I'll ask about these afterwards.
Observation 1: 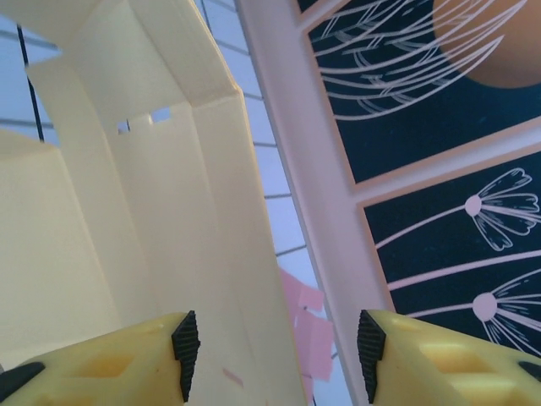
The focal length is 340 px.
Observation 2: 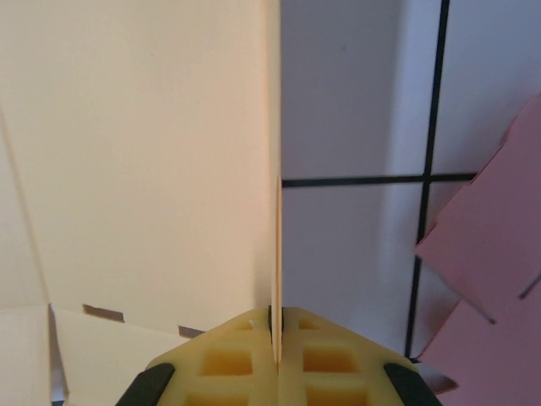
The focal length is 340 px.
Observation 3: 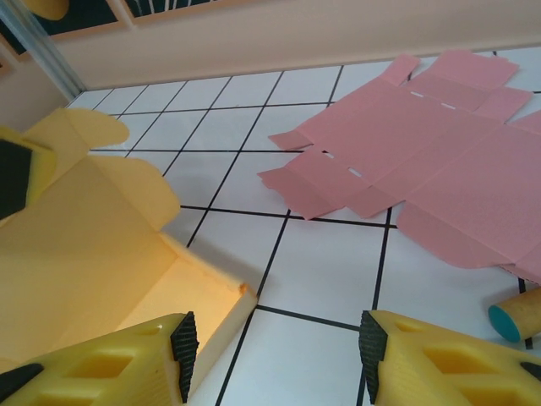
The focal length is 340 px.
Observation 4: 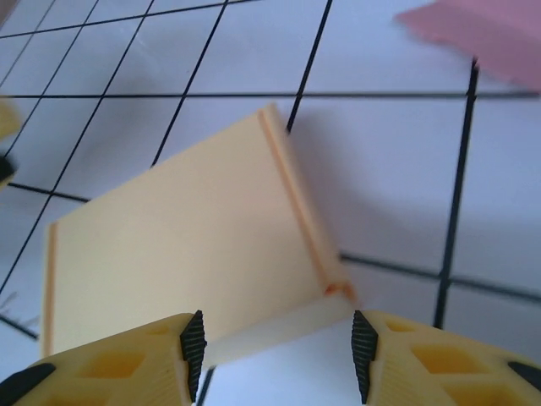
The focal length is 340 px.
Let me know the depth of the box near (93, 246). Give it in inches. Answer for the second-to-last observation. 10.5
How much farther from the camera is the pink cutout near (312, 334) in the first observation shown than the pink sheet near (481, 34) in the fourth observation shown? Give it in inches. 14.6
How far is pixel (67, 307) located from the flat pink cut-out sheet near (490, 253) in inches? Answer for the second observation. 7.8
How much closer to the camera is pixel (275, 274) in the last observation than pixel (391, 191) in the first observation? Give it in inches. 16.6
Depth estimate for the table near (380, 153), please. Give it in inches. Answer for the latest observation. 7.3
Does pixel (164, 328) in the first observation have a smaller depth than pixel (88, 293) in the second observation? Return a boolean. true
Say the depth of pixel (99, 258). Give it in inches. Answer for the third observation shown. 10.8
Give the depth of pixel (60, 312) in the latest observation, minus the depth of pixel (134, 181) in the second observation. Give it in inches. 1.8
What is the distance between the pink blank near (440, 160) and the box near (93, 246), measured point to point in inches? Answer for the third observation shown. 13.0
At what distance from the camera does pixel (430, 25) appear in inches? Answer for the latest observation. 8.0
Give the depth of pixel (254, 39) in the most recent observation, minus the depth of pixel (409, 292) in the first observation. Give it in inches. -11.5
